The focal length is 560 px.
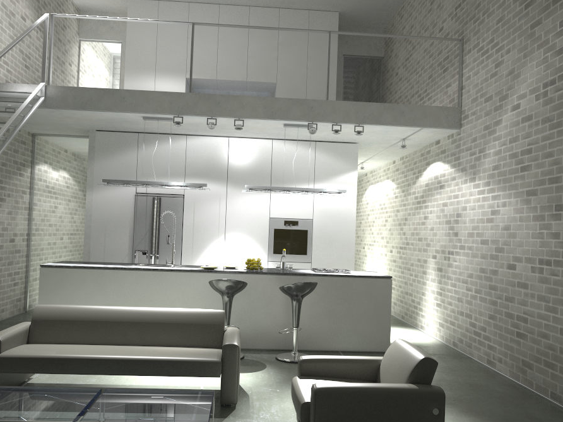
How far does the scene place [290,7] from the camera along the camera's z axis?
11236mm

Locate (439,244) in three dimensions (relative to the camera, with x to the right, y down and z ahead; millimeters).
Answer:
(2349, 498, 8333)

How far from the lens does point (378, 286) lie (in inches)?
281

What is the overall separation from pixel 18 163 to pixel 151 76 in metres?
3.33

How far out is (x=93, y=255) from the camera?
28.7ft

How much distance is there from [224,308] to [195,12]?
6.95 metres

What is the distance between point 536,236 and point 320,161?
4.07 m

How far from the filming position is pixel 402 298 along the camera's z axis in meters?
10.1

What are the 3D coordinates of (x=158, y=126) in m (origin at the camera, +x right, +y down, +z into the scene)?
(-1.70, -1.16, 7.71)

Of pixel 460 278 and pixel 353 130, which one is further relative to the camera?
pixel 353 130

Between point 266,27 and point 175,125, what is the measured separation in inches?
71.2

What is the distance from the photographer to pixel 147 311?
5305 mm

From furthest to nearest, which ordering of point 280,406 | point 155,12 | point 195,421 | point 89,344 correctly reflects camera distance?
point 155,12, point 89,344, point 280,406, point 195,421

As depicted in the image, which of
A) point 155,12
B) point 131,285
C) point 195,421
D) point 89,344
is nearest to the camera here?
point 195,421

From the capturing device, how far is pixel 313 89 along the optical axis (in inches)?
444

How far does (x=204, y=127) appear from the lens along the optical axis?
8260 millimetres

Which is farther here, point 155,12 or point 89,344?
point 155,12

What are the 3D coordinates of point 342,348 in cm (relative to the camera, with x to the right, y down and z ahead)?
(77, 174, 708)

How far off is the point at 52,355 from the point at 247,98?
4251 millimetres

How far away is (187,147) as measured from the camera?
29.3ft

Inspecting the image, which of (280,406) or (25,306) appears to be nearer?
(280,406)

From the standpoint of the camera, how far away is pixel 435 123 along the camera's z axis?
7690mm

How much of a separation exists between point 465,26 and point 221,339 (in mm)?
5435
